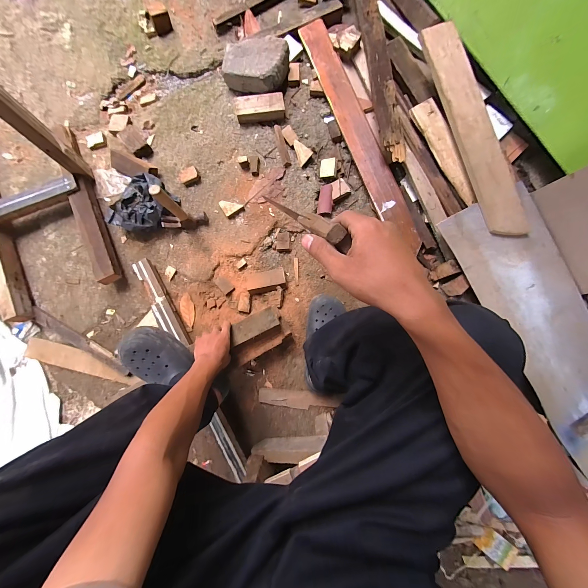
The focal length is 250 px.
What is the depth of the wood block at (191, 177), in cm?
82.1
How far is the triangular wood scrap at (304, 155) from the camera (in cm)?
83.7
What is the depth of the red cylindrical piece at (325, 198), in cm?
81.6
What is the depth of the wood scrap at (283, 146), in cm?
83.5
